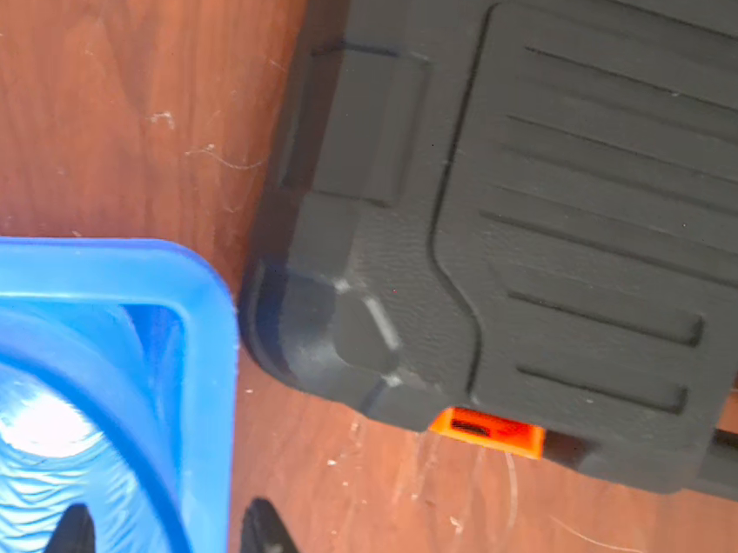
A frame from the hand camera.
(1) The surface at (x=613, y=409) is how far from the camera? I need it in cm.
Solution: ~18.9 cm.
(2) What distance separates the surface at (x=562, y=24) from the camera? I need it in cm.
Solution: ~17.0 cm.
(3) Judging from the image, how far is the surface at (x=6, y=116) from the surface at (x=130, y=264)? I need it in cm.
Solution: ~11.7 cm.
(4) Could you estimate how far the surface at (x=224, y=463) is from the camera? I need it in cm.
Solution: ~13.5 cm.
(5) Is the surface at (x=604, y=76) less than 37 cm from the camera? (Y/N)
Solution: Y.
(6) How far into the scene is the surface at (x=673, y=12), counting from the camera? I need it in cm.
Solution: ~18.0 cm.
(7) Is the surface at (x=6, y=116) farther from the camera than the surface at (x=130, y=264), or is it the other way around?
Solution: The surface at (x=6, y=116).
